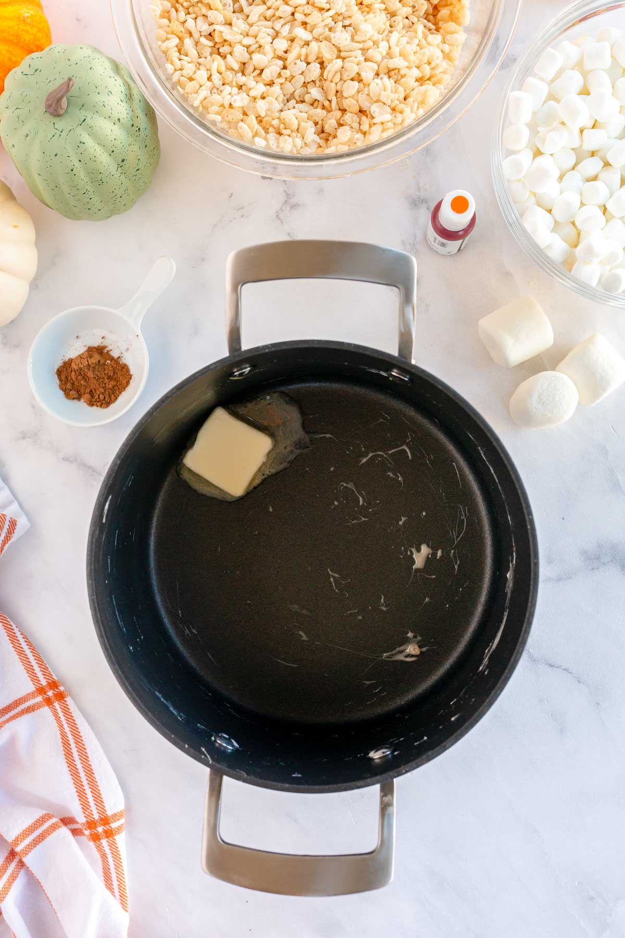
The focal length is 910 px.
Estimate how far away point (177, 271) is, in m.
0.499
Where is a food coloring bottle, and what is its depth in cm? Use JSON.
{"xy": [452, 222], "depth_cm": 45.0}
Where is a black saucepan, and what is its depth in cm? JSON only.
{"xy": [316, 574], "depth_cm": 49.5}
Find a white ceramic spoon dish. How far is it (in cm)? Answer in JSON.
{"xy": [88, 334], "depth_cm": 49.4}
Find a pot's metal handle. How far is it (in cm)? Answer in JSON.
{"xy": [297, 865], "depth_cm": 42.5}
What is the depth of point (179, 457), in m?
0.499
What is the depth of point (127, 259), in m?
0.502
